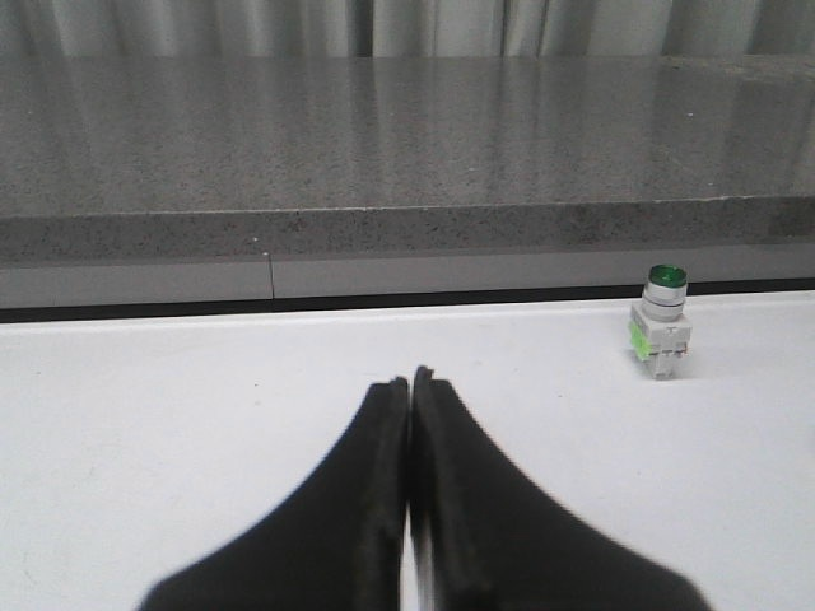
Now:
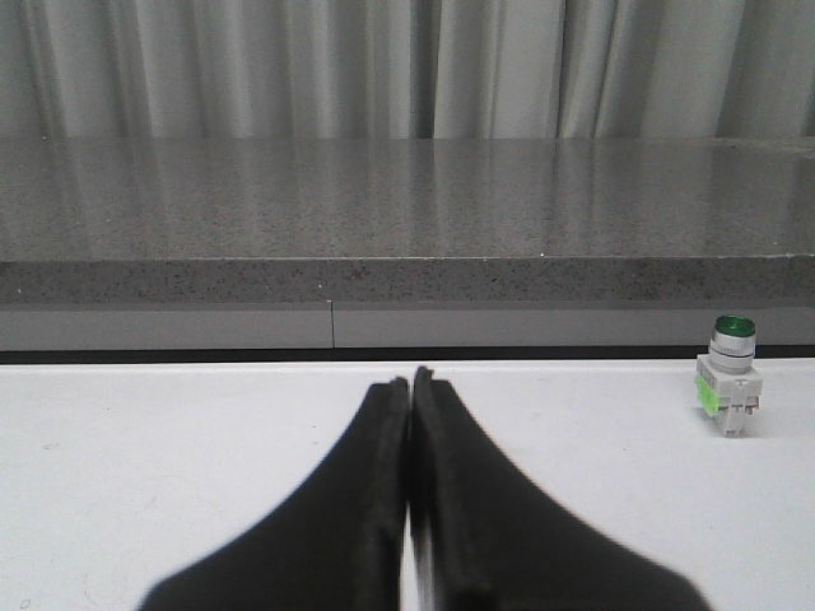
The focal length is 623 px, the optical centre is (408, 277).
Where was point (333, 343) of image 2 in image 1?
[271, 294]
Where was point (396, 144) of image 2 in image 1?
[334, 64]
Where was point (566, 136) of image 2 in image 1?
[510, 54]
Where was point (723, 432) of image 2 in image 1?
[654, 374]
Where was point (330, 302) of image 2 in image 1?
[266, 254]
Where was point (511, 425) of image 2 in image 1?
[452, 376]
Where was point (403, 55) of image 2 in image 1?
out of view
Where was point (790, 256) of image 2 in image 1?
[724, 198]
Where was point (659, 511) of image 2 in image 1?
[590, 459]
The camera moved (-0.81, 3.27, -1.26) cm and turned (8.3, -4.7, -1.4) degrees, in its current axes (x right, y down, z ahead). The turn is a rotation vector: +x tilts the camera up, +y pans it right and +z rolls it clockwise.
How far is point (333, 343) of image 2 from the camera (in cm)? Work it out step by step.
Same point in image 1: (271, 294)
Lens distortion: small
Without the rotation = (271, 294) rotated by (-8.3, 4.7, 1.4) degrees = (321, 382)
Disparity in y = 382 - 343 = 39 px
Pixels from centre = 382 - 277 = 105 px
Depth = (focal length × move down - pixels from centre × move ahead) / disparity = (623 × 3.27 - 105 × (-1.26)) / 39 = (2037.21 - (-132.3)) / 39 = 2169.51 / 39 = 55.6 cm
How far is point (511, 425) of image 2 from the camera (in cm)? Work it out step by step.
Same point in image 1: (452, 376)
Lens distortion: small
Without the rotation = (452, 376) rotated by (-8.3, 4.7, 1.4) degrees = (503, 475)
Disparity in y = 475 - 425 = 50 px
Pixels from centre = 475 - 277 = 198 px
Depth = (focal length × move down - pixels from centre × move ahead) / disparity = (623 × 3.27 - 198 × (-1.26)) / 50 = (2037.21 - (-249.48)) / 50 = 2286.69 / 50 = 45.7 cm
